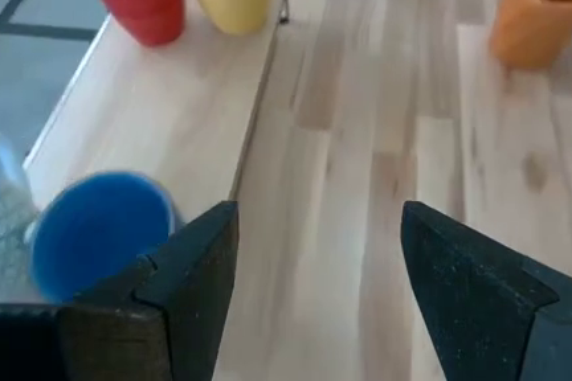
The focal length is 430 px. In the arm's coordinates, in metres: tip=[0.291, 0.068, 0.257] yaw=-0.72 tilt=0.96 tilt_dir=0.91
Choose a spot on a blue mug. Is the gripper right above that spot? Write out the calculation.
Blue mug: pixel (109, 220)
Spot straight below the gripper: (337, 370)
Offset right in the picture: about -0.145 m
Offset up in the picture: about 0.078 m
Picture right, in the arm's axes = (cos(yaw), sin(yaw)) = (cos(-0.72), sin(-0.72)) = (0.752, -0.659)
Picture up, in the arm's axes = (-sin(yaw), cos(yaw)) = (0.659, 0.752)
Move = offset right * picture right + offset up * picture up = -0.145 * (0.752, -0.659) + 0.078 * (0.659, 0.752) = (-0.058, 0.154) m
New position = tip + move = (0.291, 0.068) + (-0.058, 0.154) = (0.233, 0.222) m
Length of the move = sqrt((-0.058)^2 + 0.154^2) = 0.165 m
Lined up (within 0.02 m)? 0.165 >= 0.02, so no
